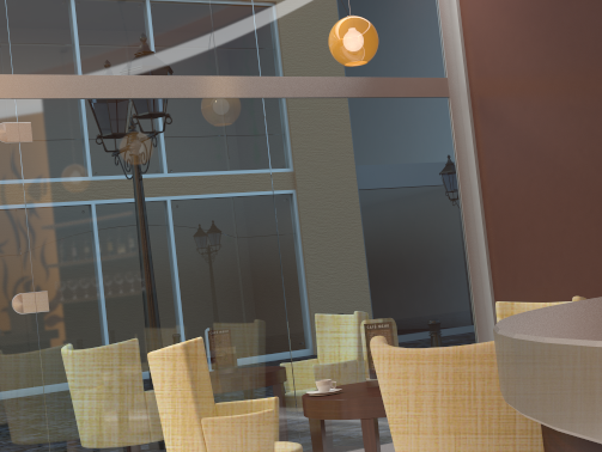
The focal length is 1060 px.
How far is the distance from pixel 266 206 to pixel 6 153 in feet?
5.59

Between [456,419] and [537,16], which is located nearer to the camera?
[456,419]

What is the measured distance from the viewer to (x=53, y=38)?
640 centimetres

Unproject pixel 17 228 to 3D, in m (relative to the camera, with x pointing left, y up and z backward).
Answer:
(1.64, -0.02, -6.16)

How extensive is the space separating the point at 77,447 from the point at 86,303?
848 mm

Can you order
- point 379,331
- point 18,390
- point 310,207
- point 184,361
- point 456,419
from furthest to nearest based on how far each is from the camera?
point 310,207 → point 18,390 → point 379,331 → point 184,361 → point 456,419

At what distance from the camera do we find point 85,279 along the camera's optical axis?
20.8 feet

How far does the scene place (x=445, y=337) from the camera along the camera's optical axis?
7560 millimetres

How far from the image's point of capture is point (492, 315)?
7.68 m

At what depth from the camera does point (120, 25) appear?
6.62 meters

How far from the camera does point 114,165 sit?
6495mm

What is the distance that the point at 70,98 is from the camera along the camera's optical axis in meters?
6.41

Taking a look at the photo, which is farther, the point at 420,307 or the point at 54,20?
the point at 420,307

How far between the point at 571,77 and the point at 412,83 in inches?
48.2

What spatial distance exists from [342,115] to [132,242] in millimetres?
1791

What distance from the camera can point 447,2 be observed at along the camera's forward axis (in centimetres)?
789

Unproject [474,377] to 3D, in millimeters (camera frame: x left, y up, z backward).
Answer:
(-482, -420, -2935)

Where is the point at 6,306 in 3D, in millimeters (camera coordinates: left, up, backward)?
(1687, -463, -6086)

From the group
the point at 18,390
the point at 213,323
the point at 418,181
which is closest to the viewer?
the point at 18,390

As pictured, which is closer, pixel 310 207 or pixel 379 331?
pixel 379 331

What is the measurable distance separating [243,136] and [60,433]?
2208mm

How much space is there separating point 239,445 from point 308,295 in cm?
244

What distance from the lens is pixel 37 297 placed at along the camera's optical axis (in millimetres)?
6175
